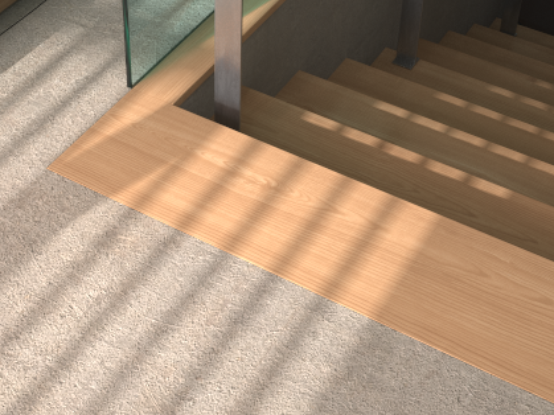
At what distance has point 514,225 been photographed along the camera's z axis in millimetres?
2685

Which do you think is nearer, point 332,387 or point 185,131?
point 332,387

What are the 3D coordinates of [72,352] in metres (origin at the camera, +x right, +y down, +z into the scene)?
(-0.37, 0.26, 2.18)

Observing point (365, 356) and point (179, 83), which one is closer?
point (365, 356)

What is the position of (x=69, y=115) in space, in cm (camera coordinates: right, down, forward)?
(-47, -21, 264)

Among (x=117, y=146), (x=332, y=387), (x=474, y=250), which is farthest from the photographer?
(x=117, y=146)

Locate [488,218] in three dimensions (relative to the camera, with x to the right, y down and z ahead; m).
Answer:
(0.48, 0.02, 2.70)

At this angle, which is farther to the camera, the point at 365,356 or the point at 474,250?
the point at 474,250

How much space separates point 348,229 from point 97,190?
53cm

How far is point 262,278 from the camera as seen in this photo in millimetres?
2324

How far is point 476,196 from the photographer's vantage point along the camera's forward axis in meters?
2.75

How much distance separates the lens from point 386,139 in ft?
10.3

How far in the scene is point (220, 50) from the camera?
2639mm

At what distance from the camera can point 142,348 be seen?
219 cm

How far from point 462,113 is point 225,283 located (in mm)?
1396

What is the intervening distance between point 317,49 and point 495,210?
0.90 metres

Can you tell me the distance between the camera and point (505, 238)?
2.65m

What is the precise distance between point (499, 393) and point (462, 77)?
1.87m

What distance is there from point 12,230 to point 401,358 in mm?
815

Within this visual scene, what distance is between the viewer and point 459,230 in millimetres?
2433

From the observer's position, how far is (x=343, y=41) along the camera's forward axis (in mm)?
3562

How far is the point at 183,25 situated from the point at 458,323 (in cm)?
103

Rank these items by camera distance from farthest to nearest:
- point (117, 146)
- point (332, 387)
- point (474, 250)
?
point (117, 146) → point (474, 250) → point (332, 387)
